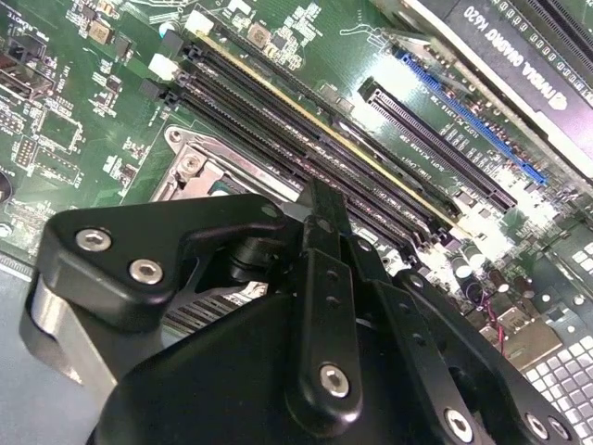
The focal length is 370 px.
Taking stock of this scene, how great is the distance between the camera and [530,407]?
0.08 meters

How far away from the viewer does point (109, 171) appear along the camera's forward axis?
179 mm

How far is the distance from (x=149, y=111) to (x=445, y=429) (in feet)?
0.53

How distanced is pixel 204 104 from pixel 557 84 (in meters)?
0.13

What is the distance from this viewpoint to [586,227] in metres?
0.19

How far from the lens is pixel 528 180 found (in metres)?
0.18

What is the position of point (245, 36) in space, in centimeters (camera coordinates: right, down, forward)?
(-2.0, -7.4, 14.8)

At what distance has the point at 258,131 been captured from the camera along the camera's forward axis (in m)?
0.17

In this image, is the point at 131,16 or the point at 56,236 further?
the point at 131,16

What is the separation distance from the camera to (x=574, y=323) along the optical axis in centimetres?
18.4

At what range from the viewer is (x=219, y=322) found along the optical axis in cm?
7.7

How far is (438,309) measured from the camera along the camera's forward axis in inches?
4.36

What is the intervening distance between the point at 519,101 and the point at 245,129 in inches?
4.35

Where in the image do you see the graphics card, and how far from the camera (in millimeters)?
(500, 38), 85 millimeters

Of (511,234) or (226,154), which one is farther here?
(511,234)

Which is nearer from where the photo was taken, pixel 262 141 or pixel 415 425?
pixel 415 425

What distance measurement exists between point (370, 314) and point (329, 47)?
109 millimetres

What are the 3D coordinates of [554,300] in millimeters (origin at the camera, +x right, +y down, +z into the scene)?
(140, 44, 196)
